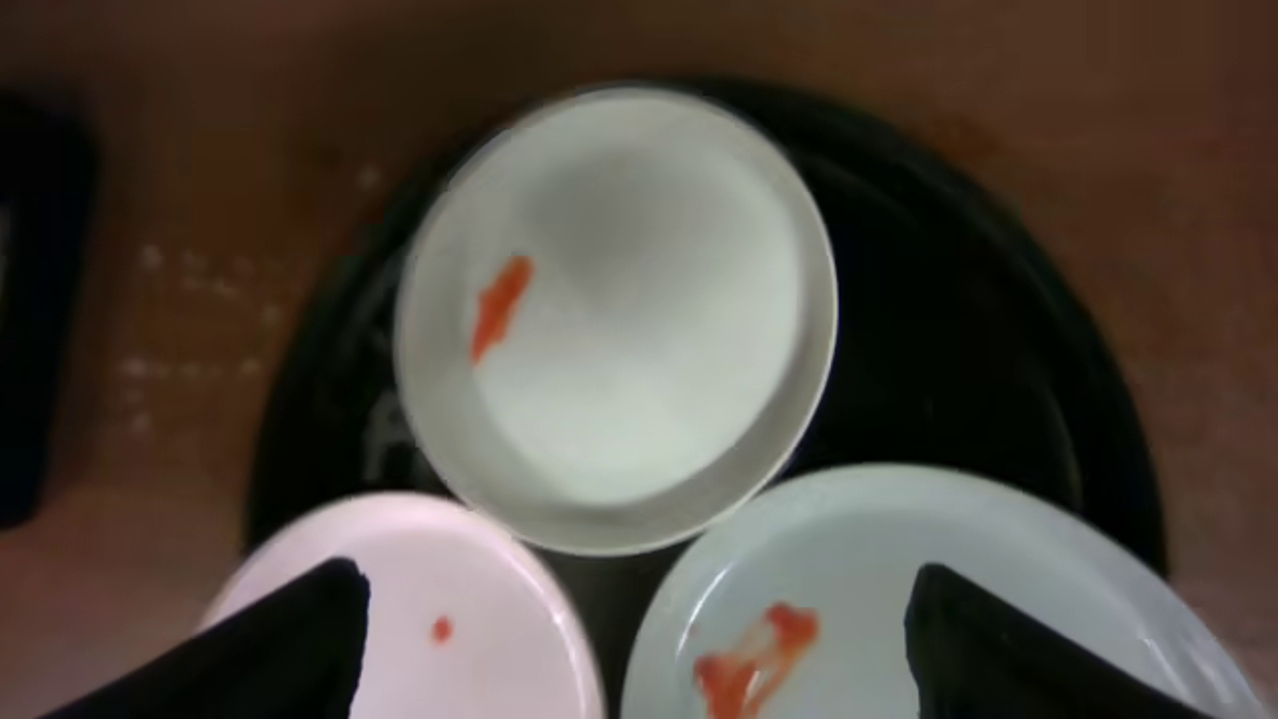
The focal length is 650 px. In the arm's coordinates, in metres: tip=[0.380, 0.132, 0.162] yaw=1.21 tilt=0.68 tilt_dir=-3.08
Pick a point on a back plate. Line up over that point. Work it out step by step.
Back plate: at (622, 320)
Where the gripper would land: (764, 527)
Offset right in the picture ≈ -0.060 m
Offset up in the picture ≈ 0.083 m
Picture right, in the arm's axes = (cos(yaw), sin(yaw)) = (cos(1.21), sin(1.21)) = (0.353, 0.936)
Picture up, in the arm's axes = (-sin(yaw), cos(yaw)) = (-0.936, 0.353)
Move = offset right · picture right + offset up · picture up = -0.060 · (0.353, 0.936) + 0.083 · (-0.936, 0.353) = (-0.099, -0.027) m
Goal = tip + move = (0.380, 0.132) + (-0.099, -0.027) = (0.281, 0.105) m
Distance to move = √((-0.099)² + (-0.027)²) = 0.103 m
Already lined up (within 0.02 m)? 0.103 ≥ 0.02, so no
